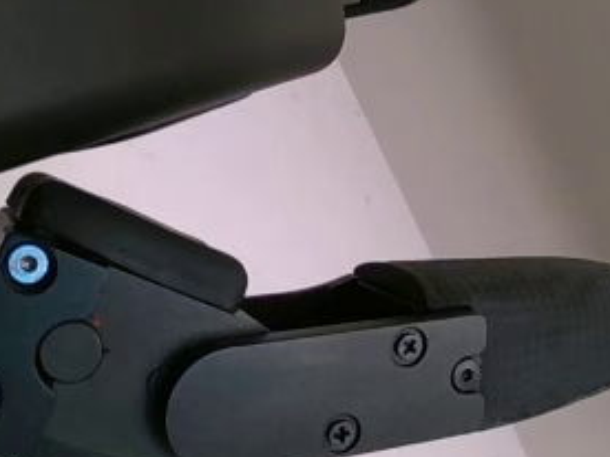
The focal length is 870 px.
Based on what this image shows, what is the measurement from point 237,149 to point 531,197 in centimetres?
21.3

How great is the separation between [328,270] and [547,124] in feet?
0.57

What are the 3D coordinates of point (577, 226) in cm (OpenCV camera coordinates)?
(15.9, -0.1, 51.3)

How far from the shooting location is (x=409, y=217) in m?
0.51

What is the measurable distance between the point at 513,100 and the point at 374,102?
78mm

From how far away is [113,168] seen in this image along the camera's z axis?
29.5 centimetres

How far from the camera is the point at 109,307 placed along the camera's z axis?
0.08 m

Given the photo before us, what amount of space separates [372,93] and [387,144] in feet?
0.10

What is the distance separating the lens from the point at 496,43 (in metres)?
0.48

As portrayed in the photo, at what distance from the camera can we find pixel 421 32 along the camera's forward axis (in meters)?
0.49

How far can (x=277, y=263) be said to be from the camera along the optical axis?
367 mm

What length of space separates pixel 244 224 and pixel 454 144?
194 millimetres

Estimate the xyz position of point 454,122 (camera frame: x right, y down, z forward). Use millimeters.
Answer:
(85, -61, 503)

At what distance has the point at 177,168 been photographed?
32.8 centimetres

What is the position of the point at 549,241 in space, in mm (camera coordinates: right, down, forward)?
(144, 8, 518)

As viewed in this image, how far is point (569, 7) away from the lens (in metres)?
0.47

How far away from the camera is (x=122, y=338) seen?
0.08 meters
